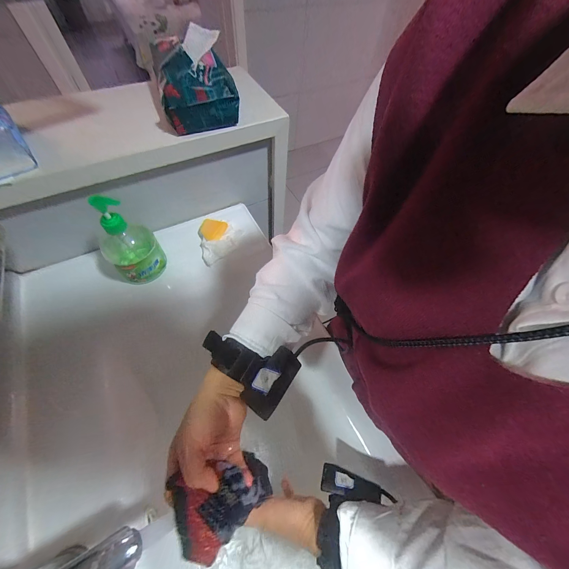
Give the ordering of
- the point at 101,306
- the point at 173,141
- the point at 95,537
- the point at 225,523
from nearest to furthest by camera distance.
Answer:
the point at 225,523, the point at 95,537, the point at 173,141, the point at 101,306

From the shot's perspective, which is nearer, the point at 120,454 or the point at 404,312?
the point at 404,312

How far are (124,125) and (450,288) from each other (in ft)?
1.689

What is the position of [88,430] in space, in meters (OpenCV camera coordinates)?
(-0.291, 0.217, 0.374)

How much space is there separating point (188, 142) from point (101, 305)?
32.8 cm

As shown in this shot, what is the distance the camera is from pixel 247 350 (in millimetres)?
272

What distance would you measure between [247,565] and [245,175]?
0.665 metres

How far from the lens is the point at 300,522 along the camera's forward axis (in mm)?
283

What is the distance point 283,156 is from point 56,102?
0.405 metres

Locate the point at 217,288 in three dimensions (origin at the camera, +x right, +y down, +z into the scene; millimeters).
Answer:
(-134, 9, 508)

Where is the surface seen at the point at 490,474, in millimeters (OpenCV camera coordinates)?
(127, 117, 156)

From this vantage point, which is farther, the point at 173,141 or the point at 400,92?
the point at 173,141

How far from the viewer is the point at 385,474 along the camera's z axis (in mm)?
333

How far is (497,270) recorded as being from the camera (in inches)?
5.62

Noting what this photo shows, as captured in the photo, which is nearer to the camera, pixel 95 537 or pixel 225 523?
pixel 225 523

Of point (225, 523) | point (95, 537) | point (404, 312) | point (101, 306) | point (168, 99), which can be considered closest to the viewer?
point (404, 312)

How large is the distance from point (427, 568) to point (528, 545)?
0.100m

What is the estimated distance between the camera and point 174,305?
486mm

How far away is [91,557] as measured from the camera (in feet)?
0.667

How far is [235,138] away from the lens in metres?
0.441

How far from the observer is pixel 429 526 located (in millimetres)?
234

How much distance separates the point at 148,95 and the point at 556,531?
69.7 centimetres

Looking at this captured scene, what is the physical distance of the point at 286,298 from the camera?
0.955 ft
